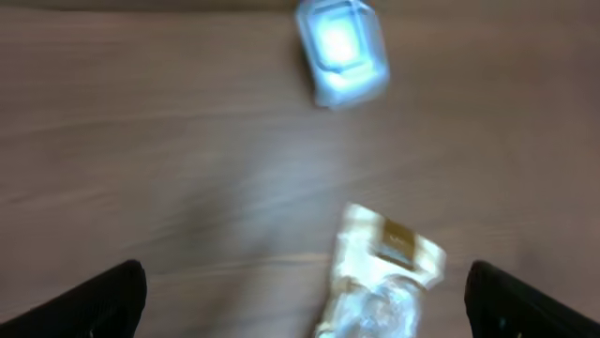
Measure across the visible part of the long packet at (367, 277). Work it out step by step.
Actual size ≈ 14.6 cm
Opposite edges: (331, 269), (425, 291)
Size in pixels = √((425 - 331)² + (291 - 269)²) = 97 px
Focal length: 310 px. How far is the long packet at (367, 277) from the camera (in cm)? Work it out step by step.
Distance from the camera = focal length × actual size / size in pixels = 310 × 14.6 / 97 = 46.7 cm
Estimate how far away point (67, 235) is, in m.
0.381
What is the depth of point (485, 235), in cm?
48.2
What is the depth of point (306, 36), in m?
0.400
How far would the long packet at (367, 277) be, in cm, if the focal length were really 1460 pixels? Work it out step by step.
Distance from the camera = focal length × actual size / size in pixels = 1460 × 14.6 / 97 = 219.8 cm
